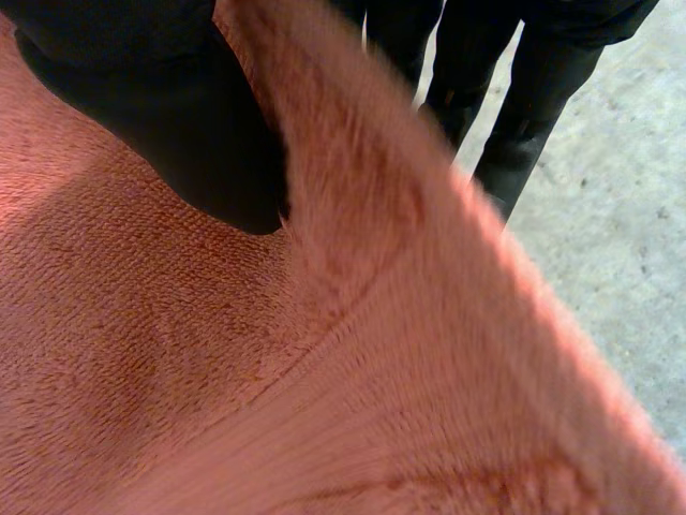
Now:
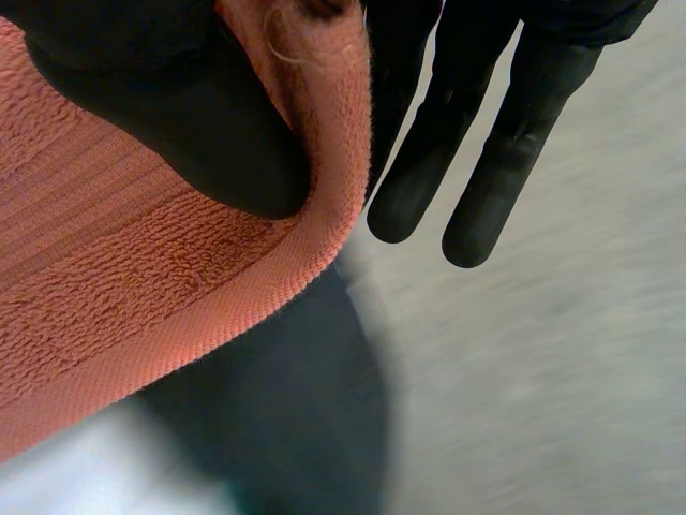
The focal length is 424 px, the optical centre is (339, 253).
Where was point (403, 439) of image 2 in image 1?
out of view
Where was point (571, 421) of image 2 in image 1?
out of view
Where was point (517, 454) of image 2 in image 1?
out of view
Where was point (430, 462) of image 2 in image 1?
out of view
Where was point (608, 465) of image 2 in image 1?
out of view
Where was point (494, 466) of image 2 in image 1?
out of view
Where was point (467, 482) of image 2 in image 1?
out of view
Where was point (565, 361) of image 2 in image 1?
out of view
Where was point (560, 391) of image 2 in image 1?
out of view
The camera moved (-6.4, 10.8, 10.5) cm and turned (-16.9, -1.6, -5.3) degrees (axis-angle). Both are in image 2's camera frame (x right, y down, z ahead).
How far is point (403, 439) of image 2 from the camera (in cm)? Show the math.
Match in image 1: out of view, so can't triangulate
Estimated depth ≈ 76.3 cm
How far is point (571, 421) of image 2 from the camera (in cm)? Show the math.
Match in image 1: out of view, so can't triangulate
Estimated depth ≈ 65.6 cm
